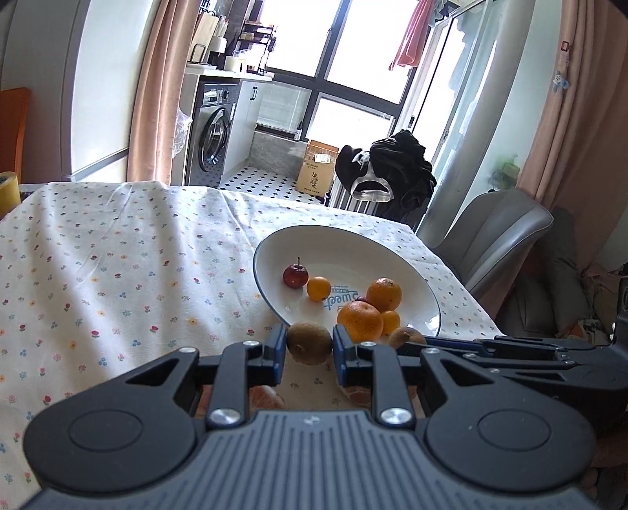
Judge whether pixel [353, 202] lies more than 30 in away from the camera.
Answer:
Yep
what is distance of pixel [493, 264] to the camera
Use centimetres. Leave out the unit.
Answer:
84.6
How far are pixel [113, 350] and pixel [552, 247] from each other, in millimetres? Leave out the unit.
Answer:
1621
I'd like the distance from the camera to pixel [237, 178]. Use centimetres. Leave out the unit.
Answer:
243.8
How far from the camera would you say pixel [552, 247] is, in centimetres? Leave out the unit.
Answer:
107.1
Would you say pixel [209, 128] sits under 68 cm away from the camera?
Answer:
Nope
